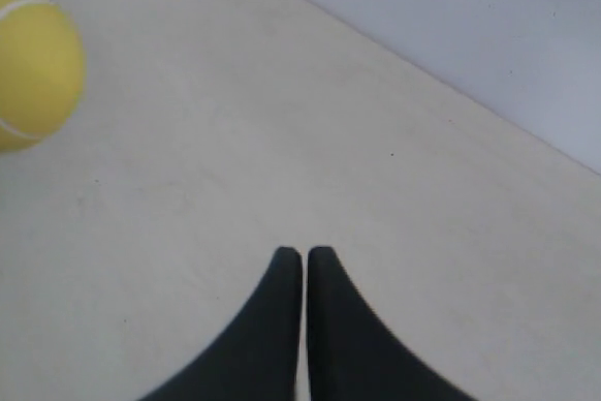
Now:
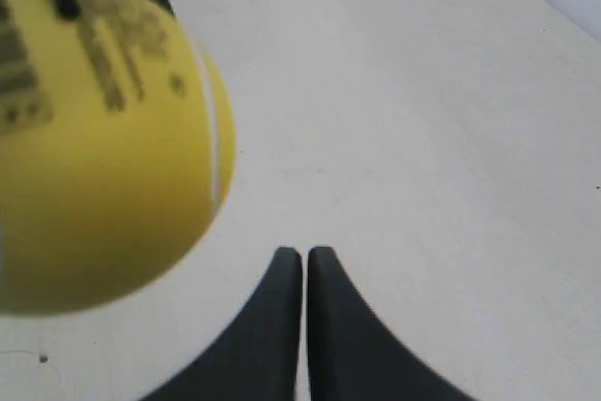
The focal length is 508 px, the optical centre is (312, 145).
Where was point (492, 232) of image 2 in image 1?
[318, 201]
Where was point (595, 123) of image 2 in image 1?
[391, 111]
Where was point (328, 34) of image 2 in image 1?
[170, 75]
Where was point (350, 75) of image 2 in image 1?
[193, 105]
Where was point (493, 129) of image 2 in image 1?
[314, 128]
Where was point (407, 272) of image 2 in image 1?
[253, 243]
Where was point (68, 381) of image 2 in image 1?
out of view
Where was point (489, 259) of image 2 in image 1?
[317, 221]
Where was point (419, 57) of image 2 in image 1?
[251, 82]
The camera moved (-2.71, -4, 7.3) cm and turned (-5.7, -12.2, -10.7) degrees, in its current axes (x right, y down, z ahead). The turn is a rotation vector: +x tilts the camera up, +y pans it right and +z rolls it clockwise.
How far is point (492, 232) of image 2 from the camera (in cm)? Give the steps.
Same point in image 1: (318, 201)
Lens distortion: small
With the camera's turn undone = (318, 201) rotated by (5.7, 12.2, 10.7) degrees = (421, 161)
Parallax in x = 421 − 492 = -71 px
Pixels from centre = 421 − 312 = 109 px
Depth = (focal length × move right − pixels from centre × move ahead) / parallax = (508 × (-2.71) − 109 × 7.3) / (-71) = (-1376.68 − 795.7) / (-71) = -2172.38 / (-71) = 30.6 cm
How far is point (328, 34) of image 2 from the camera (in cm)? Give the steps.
Same point in image 1: (170, 75)
Lens distortion: small
With the camera's turn undone = (170, 75) rotated by (5.7, 12.2, 10.7) degrees = (299, 11)
Parallax in x = 299 − 328 = -29 px
Pixels from centre = 299 − 312 = -13 px
Depth = (focal length × move right − pixels from centre × move ahead) / parallax = (508 × (-2.71) − (-13) × 7.3) / (-29) = (-1376.68 − (-94.9)) / (-29) = -1281.78 / (-29) = 44.2 cm
